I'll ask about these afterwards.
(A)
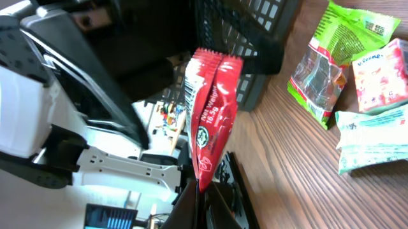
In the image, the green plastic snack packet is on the right.
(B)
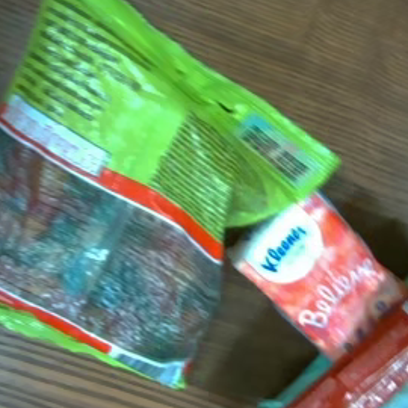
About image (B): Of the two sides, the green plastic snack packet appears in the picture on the left.
